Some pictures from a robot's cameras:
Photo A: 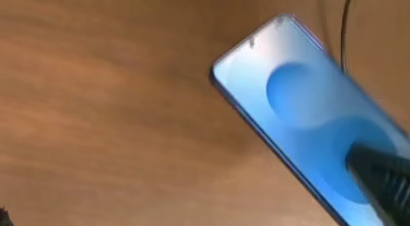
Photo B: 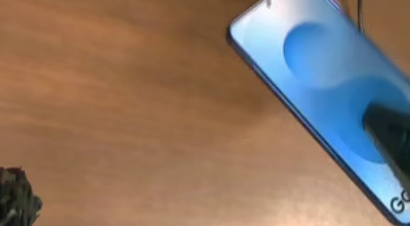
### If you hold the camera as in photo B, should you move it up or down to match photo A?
Up.

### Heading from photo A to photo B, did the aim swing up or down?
Down.

